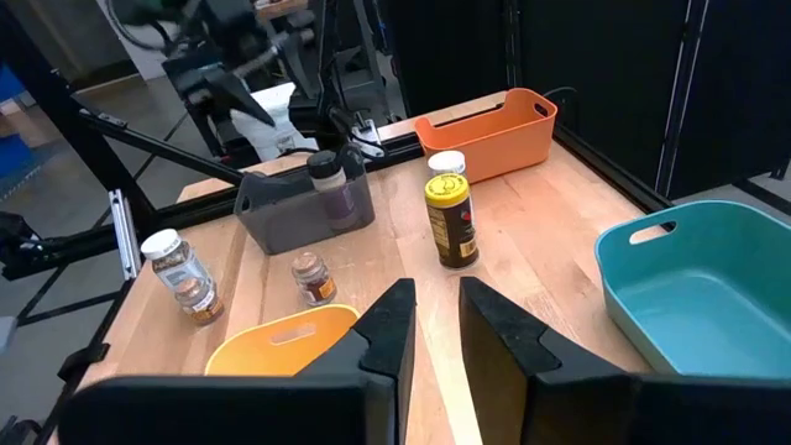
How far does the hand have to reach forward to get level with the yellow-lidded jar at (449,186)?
Approx. 0.326 m.
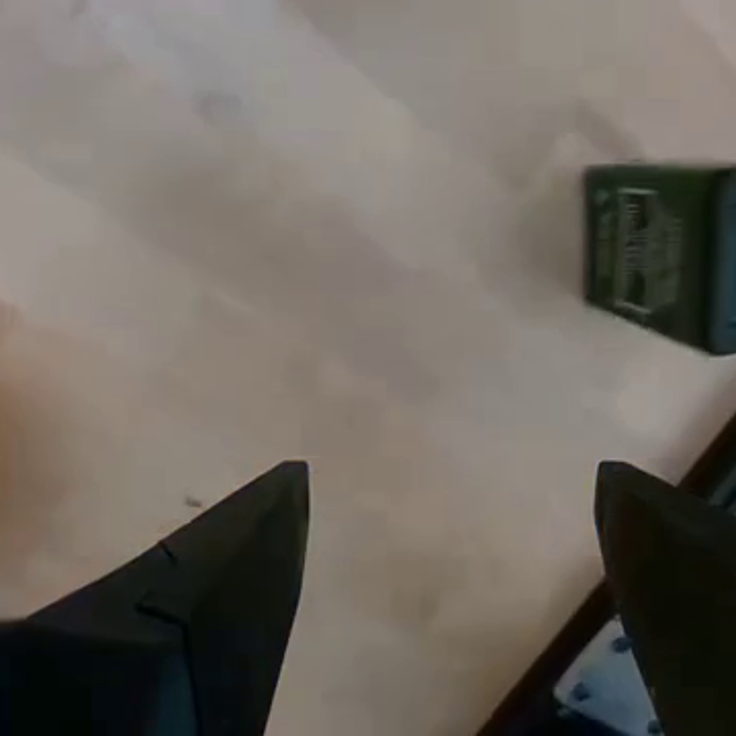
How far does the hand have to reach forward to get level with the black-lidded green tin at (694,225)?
Approx. 0.112 m.
